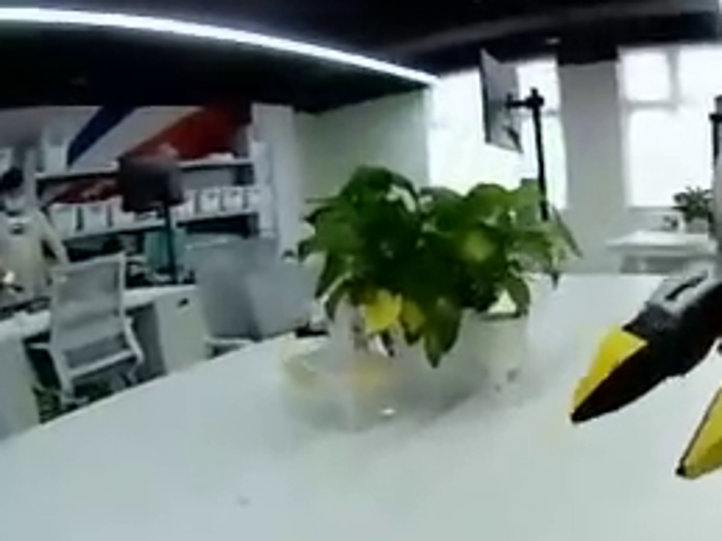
- the potted green plant at (427, 255) depth: 753 millimeters
- depth to the surface at (400, 422): 741 millimeters
- the surface at (709, 4) camera distance: 3971 millimeters
- Distance (the potted green plant at (427, 255), the surface at (670, 12)): 4878 millimeters
